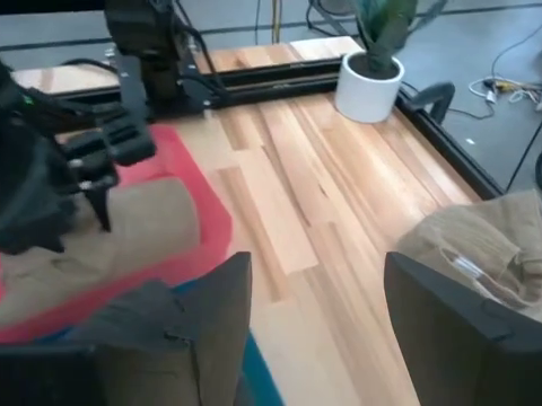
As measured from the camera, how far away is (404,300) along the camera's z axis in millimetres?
90

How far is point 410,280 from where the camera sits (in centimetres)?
8.6

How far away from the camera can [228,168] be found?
1.616 ft

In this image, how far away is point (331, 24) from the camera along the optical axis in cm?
263.7

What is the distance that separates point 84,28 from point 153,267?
258.4 cm

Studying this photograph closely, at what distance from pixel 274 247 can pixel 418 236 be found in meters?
0.157

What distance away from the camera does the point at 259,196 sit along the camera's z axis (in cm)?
46.2

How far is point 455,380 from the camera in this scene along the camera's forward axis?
6.9cm

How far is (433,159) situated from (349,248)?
0.715ft

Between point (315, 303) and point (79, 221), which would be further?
point (315, 303)

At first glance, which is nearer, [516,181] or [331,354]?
[331,354]

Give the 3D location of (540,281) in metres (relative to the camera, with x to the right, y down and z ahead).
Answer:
(0.284, 0.083, 0.369)

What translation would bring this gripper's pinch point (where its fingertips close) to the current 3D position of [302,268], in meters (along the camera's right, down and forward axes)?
(0.019, 0.053, 0.290)

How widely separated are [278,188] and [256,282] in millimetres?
137

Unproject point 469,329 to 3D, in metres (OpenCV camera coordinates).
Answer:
(0.036, 0.023, 0.064)

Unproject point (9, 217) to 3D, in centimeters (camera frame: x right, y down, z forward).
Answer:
(-14.8, 0.8, 21.1)

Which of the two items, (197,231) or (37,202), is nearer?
(37,202)

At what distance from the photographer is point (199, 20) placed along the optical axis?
2535 mm

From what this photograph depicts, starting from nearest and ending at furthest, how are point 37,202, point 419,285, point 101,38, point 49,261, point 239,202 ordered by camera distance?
1. point 419,285
2. point 37,202
3. point 49,261
4. point 239,202
5. point 101,38

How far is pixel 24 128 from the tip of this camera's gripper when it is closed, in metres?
0.208

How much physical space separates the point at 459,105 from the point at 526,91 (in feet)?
1.835

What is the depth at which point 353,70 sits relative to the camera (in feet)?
1.825

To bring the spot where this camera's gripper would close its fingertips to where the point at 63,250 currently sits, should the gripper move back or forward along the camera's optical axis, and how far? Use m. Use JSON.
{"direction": "forward", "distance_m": 0.171}

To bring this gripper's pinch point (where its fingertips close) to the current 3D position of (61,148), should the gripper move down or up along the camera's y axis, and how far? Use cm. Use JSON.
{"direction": "up", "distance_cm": 5.9}

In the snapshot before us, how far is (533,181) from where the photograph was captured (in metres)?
1.701

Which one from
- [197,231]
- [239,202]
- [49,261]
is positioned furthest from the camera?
[239,202]

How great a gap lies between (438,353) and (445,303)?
1.2cm
